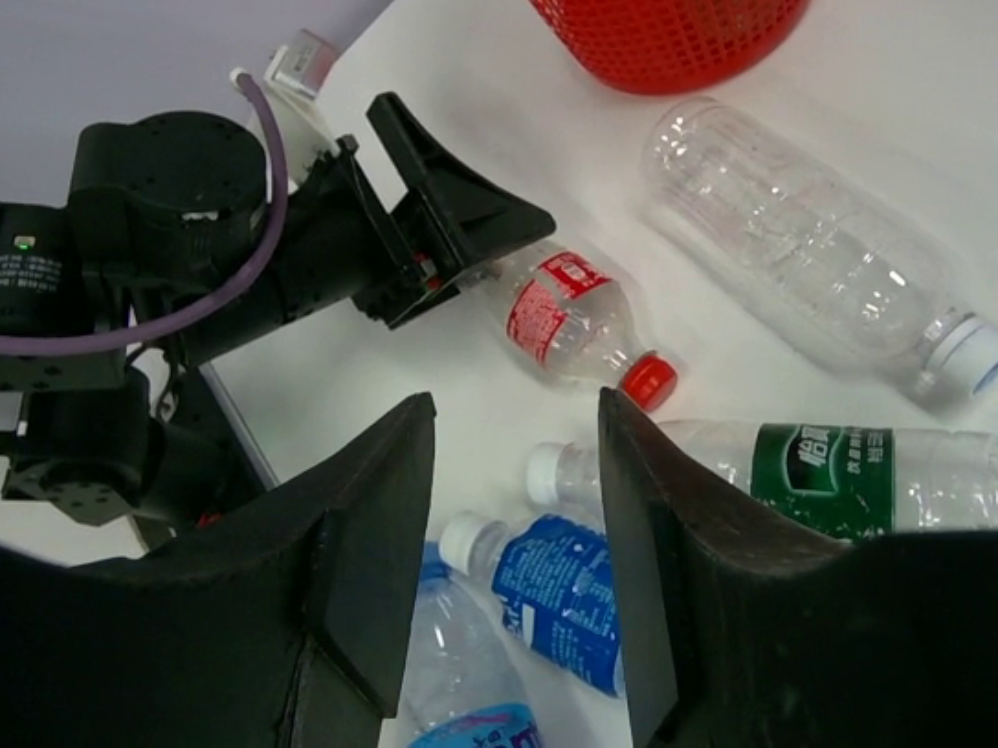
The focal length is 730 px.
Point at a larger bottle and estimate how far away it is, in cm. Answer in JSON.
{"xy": [764, 215], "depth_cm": 38.2}
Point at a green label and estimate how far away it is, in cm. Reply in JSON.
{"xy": [828, 477], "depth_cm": 28.9}
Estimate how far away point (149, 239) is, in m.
0.284
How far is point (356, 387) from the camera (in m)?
0.494
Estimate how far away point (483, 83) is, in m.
0.572
